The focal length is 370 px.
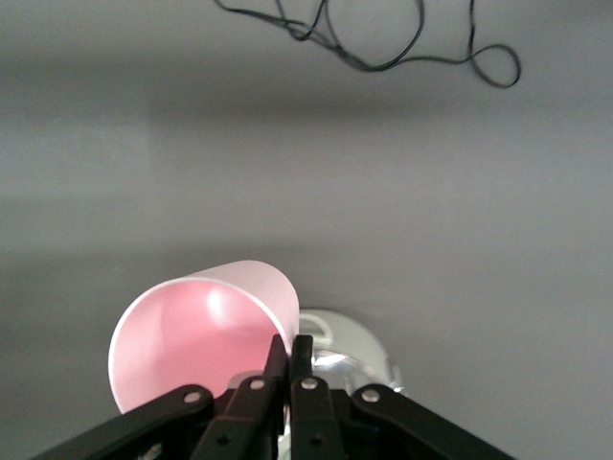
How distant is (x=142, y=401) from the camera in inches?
6.82

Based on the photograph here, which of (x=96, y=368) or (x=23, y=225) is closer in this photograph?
(x=23, y=225)

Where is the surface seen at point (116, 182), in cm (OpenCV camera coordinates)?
(-27.9, -7.1, 53.4)

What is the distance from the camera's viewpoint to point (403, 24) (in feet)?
1.602

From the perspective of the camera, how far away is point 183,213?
1.769ft

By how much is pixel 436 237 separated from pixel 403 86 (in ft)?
0.705

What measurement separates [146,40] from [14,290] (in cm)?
42.7

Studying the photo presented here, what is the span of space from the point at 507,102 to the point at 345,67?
8.88 inches

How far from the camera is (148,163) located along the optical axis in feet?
1.733

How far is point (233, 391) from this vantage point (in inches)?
4.81

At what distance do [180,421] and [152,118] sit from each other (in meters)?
0.500

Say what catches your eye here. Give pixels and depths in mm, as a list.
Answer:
- pink cup [196, 330]: 219 mm

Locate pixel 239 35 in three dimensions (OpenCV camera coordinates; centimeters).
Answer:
(-9.3, -26.3, 49.6)

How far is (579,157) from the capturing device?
0.510 m

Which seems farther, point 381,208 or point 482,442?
point 381,208

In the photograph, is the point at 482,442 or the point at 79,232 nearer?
the point at 482,442

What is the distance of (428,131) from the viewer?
51.1cm

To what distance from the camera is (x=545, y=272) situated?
1.771 ft
